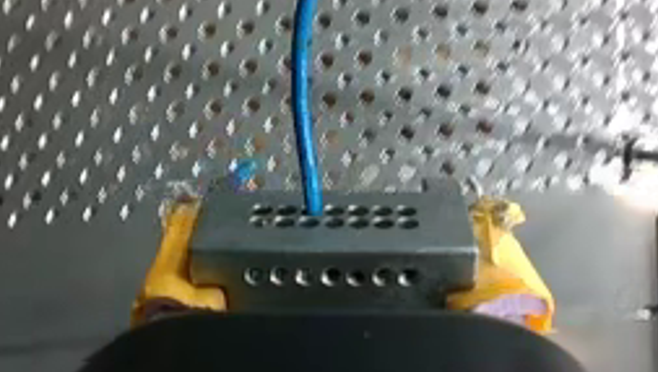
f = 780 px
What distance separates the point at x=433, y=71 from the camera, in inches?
About 17in.
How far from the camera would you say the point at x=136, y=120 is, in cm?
About 42cm.
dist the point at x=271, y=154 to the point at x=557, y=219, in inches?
About 6in.
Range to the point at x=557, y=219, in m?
About 0.43m.
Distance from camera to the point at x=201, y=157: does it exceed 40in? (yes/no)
No.
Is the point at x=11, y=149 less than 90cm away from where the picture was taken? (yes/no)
Yes.
